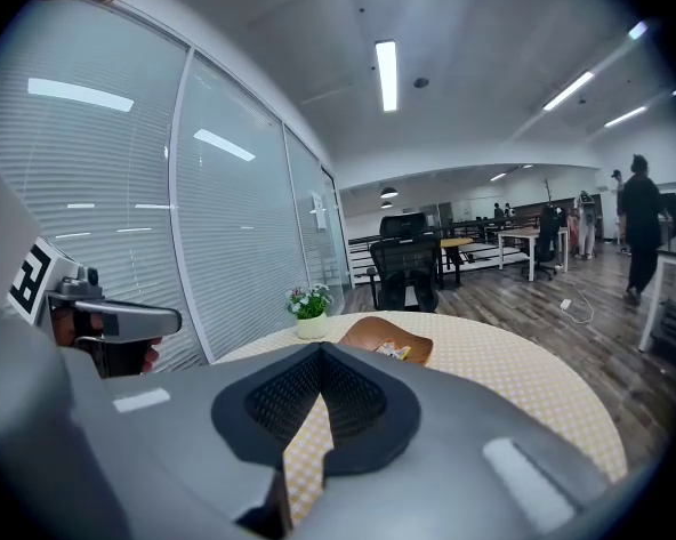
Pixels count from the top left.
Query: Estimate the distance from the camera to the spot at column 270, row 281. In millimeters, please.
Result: 1061
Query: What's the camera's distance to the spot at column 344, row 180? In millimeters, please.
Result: 3292
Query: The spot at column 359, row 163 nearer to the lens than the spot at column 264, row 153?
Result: no
